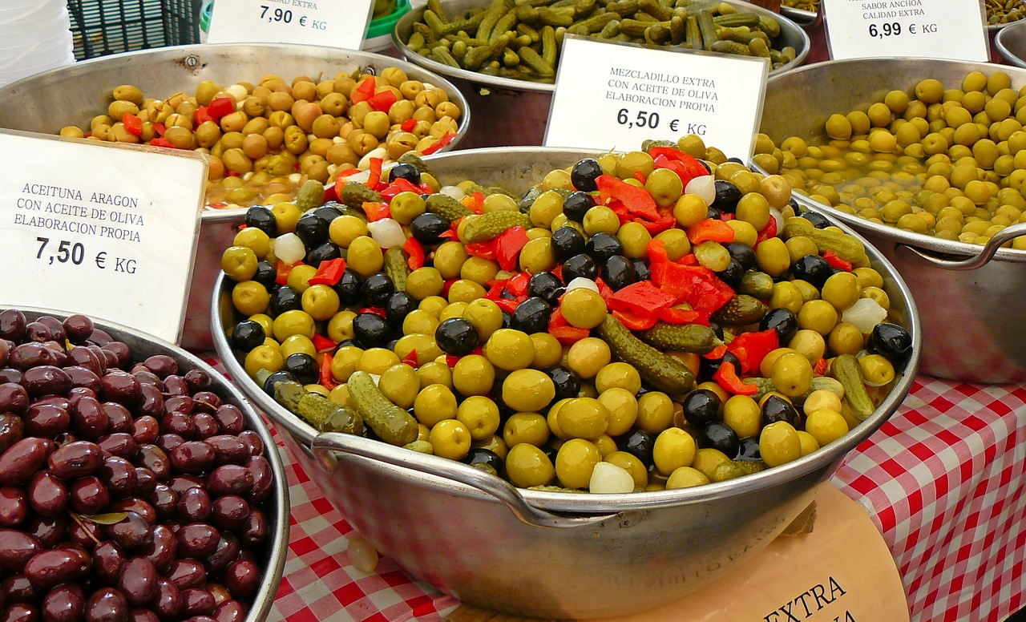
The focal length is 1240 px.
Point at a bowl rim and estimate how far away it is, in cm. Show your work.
Pixel: (601, 501)
Edge pixels: (237, 383), (889, 413)
Apparent size = √((889 - 237)² + (413 - 383)²) = 653 px
Actual size ≈ 31.6 cm
Depth = focal length × actual size / apparent size = 1240 × 31.6 / 653 = 60.0 cm
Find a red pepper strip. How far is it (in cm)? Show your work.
Pixel: (627, 196)
Edge pixels: (595, 179), (662, 216)
Apparent size = √((662 - 595)² + (216 - 179)²) = 77 px
Actual size ≈ 4.6 cm
Depth = focal length × actual size / apparent size = 1240 × 4.6 / 77 = 74.1 cm
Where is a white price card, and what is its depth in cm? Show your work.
Pixel: (654, 97)
Edge pixels: (555, 94), (761, 101)
Apparent size = √((761 - 555)² + (101 - 94)²) = 206 px
Actual size ≈ 15.3 cm
Depth = focal length × actual size / apparent size = 1240 × 15.3 / 206 = 92.1 cm
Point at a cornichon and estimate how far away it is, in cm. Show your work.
Pixel: (647, 359)
Edge pixels: (599, 325), (689, 390)
Apparent size = √((689 - 599)² + (390 - 325)²) = 111 px
Actual size ≈ 6.1 cm
Depth = focal length × actual size / apparent size = 1240 × 6.1 / 111 = 68.1 cm
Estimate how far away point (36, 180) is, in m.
0.723
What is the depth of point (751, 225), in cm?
75.0
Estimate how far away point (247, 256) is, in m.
0.749
